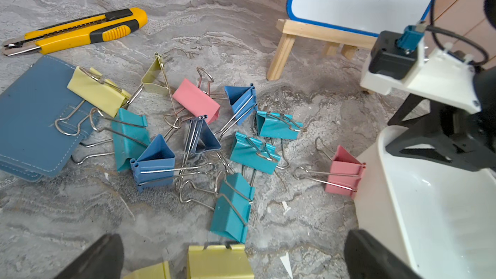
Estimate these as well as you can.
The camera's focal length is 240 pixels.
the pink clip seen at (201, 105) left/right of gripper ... Left.
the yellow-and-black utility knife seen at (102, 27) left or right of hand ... Left.
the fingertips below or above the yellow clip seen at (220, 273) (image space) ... Above.
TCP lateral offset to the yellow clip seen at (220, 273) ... 1.1 cm left.
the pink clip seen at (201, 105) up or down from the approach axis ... Down.
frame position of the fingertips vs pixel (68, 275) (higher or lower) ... Higher.
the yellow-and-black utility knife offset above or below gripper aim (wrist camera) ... 3.8 cm up.
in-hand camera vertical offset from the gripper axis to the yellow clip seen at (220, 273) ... 10.3 cm down.
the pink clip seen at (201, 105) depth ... 25.8 cm.
